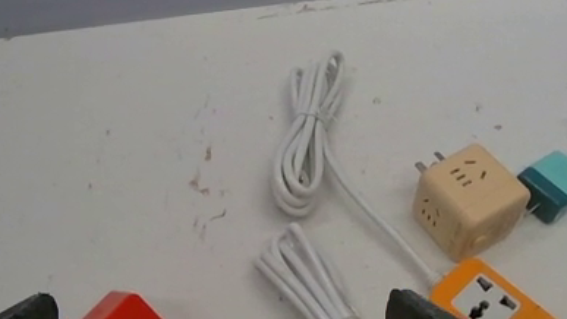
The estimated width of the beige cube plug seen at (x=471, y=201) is 0.071 m.
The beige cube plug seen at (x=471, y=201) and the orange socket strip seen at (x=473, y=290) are 0.061 m apart.
